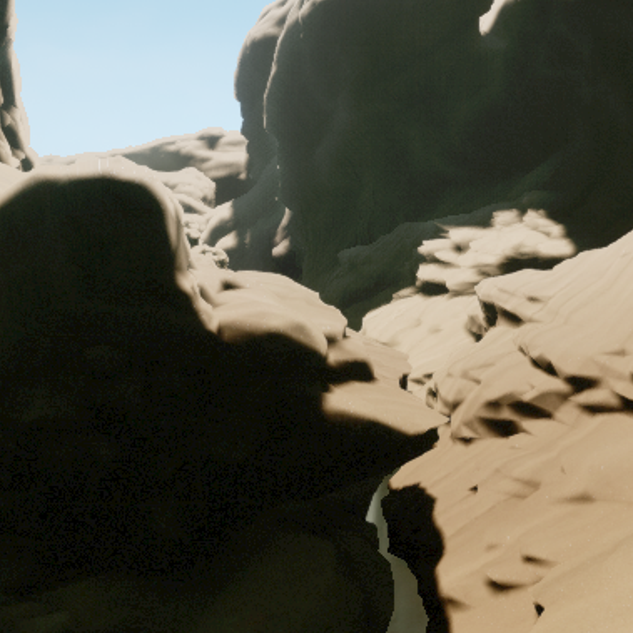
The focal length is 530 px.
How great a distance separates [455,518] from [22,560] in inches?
310

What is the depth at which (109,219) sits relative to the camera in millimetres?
5843

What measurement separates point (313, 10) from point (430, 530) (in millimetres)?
49058

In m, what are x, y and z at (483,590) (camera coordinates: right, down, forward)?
(2.78, 4.58, 9.02)

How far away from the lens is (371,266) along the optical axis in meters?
35.4

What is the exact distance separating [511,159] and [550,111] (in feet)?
12.2

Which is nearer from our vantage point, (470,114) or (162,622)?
(162,622)

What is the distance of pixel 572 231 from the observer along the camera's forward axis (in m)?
24.4

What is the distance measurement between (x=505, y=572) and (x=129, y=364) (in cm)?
695

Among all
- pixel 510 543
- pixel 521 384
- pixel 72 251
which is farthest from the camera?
pixel 521 384

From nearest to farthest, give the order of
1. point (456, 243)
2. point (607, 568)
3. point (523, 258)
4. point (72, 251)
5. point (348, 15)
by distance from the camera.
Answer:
point (72, 251) < point (607, 568) < point (523, 258) < point (456, 243) < point (348, 15)

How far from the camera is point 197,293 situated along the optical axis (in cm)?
716

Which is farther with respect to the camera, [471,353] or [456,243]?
[456,243]

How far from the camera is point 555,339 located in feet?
43.9

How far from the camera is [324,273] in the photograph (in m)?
52.1

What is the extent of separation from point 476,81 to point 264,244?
4839 cm

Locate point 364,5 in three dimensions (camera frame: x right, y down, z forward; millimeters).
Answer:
(3874, -25169, 43401)

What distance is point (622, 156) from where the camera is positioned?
24.9 metres

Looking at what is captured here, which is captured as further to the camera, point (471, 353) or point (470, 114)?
point (470, 114)

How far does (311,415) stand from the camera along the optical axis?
7.05 metres

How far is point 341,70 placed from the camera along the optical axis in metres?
47.5

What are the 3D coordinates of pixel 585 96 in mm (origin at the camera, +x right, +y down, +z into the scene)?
(13729, -11282, 27734)

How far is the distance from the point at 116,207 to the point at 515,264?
21755 millimetres
